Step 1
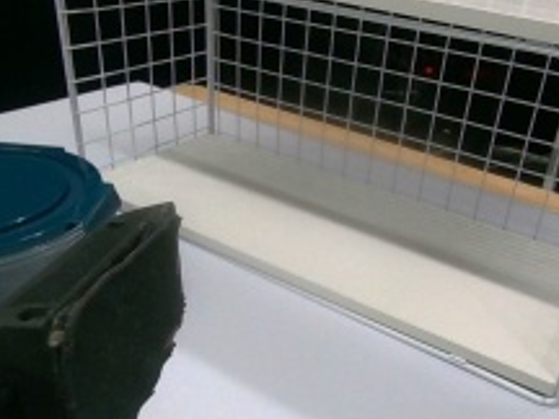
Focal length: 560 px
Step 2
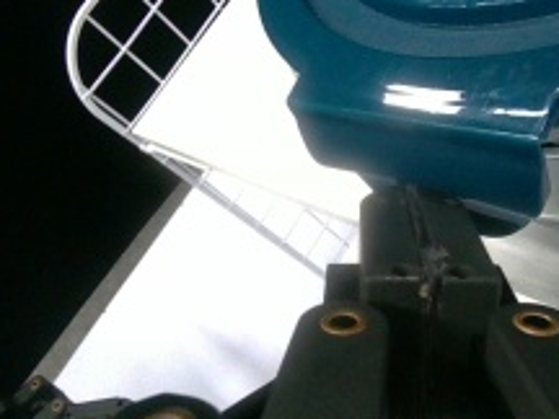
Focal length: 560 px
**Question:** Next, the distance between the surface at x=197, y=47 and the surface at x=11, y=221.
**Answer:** They're about 0.504 meters apart.

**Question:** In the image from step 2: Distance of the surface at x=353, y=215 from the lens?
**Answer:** Roughly 0.173 meters.

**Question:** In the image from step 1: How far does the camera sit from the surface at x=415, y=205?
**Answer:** Maybe 0.468 meters.

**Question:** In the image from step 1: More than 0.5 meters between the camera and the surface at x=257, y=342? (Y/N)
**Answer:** N

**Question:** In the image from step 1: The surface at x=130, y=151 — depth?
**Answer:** Looks like 0.582 meters.

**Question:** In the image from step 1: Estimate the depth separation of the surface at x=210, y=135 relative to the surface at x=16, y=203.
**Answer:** The surface at x=210, y=135 is farther by 0.254 meters.

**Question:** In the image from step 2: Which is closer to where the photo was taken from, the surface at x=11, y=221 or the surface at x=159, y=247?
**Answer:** The surface at x=159, y=247.

